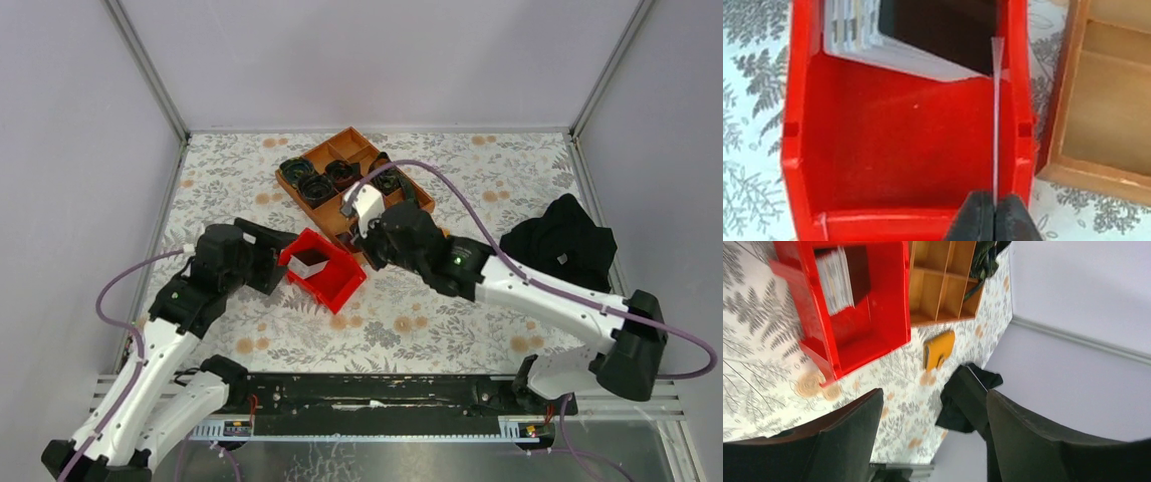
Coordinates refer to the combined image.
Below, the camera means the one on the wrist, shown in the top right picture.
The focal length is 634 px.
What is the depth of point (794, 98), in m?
0.303
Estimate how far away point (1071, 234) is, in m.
0.378
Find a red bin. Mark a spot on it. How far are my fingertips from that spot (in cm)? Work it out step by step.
Where the fingertips would meet: pixel (996, 209), depth ~ 14.9 cm
Red bin: pixel (798, 66), depth ~ 30.7 cm
Ahead = object depth - fingertip depth = 30.7 - 14.9 = 15.8 cm
Right of the fingertips ~ -9.7 cm
Down from the fingertips ~ -5.0 cm
Distance = sqrt(ahead**2 + right**2 + down**2) = sqrt(15.8**2 + (-9.7)**2 + (-5.0)**2) = 19.2 cm
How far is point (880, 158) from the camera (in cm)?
37.7
